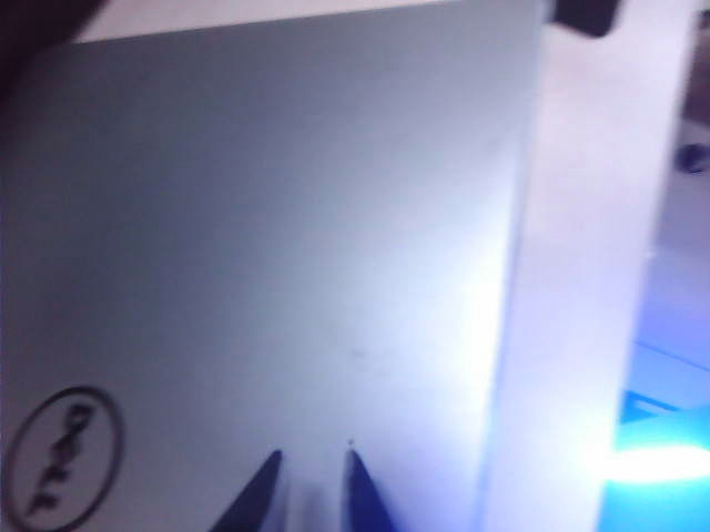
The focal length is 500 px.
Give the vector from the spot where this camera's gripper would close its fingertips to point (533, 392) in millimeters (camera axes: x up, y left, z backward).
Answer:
(-17, -83, -127)

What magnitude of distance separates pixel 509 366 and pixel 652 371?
0.84 m

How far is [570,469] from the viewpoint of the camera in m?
0.21

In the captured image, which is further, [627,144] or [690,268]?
[690,268]

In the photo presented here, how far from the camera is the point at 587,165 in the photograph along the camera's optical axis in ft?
0.87

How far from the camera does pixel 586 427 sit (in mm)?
219

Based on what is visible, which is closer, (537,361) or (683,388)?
(537,361)

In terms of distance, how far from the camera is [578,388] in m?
0.22

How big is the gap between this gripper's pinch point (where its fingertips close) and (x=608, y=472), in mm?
170

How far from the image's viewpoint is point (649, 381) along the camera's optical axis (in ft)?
2.99

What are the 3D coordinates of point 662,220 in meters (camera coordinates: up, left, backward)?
(0.096, -0.604, -1.025)

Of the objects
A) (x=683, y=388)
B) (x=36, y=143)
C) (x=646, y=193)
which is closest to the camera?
(x=36, y=143)

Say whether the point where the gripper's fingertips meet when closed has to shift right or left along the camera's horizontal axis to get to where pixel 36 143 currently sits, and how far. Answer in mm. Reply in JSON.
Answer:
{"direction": "left", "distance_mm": 129}

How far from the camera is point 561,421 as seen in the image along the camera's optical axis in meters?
0.22

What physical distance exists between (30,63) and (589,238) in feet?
0.92

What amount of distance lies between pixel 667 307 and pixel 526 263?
0.88 meters

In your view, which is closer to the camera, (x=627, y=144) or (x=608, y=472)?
(x=608, y=472)

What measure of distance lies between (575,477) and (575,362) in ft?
0.16

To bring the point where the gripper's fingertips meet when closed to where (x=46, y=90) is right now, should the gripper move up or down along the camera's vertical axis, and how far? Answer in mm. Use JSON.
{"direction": "up", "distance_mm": 117}

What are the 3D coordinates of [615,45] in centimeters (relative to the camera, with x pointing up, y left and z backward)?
(12.9, -14.6, -29.5)

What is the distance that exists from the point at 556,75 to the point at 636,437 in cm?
37.3

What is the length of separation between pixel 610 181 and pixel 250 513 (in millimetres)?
249

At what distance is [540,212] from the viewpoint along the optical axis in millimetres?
253

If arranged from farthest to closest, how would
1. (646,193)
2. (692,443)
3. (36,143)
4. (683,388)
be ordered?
(683,388), (692,443), (646,193), (36,143)

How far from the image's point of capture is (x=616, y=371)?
22.9 centimetres

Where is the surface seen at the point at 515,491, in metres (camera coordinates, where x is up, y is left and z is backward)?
(-0.092, -0.062, -0.207)

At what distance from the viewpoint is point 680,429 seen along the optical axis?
0.43m
